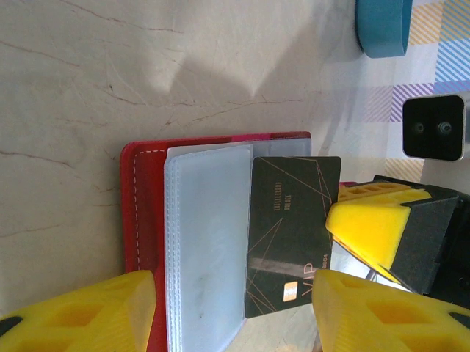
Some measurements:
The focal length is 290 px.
jaw alignment to the wallet near (143, 221) ... 29 mm to the left and 20 mm up.
the tray near (382, 25) lateral side vs the fingertips ... Right.
end effector approach distance the wallet near (143, 221) ... 8 mm.
